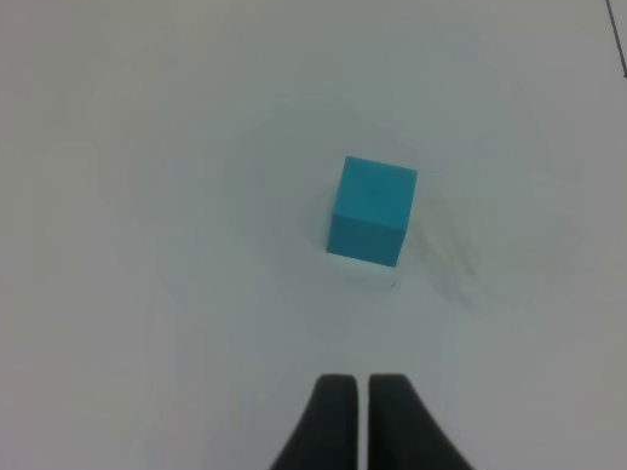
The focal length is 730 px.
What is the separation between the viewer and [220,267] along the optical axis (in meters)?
0.403

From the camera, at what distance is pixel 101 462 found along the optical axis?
1.124 feet

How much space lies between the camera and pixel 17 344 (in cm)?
37.1

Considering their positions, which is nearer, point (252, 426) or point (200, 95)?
point (252, 426)

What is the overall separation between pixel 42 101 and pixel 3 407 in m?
0.195

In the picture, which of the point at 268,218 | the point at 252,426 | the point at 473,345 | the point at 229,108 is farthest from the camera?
the point at 229,108

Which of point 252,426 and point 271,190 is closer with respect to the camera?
point 252,426

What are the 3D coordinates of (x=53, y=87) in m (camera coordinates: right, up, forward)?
(-0.161, 0.092, 0.466)

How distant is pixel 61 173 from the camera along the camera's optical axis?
0.430 meters

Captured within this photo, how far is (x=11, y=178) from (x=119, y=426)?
162mm

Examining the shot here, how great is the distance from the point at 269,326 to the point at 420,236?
10.4 centimetres

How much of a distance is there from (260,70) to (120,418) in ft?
0.795

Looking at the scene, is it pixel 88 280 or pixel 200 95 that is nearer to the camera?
pixel 88 280

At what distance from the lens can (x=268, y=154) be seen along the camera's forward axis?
1.472 feet

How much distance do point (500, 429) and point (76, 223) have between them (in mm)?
249

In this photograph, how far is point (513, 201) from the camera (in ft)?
1.449

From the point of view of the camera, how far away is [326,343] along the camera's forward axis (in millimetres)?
383

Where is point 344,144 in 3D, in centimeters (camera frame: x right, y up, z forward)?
(1.9, 5.6, 45.7)

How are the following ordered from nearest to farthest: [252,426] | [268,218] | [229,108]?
1. [252,426]
2. [268,218]
3. [229,108]

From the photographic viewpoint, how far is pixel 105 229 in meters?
0.411

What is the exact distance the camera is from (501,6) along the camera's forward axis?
541mm

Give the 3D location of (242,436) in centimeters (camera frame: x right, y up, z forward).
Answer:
(-3.3, -9.5, 35.3)

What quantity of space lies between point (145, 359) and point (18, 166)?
0.145m
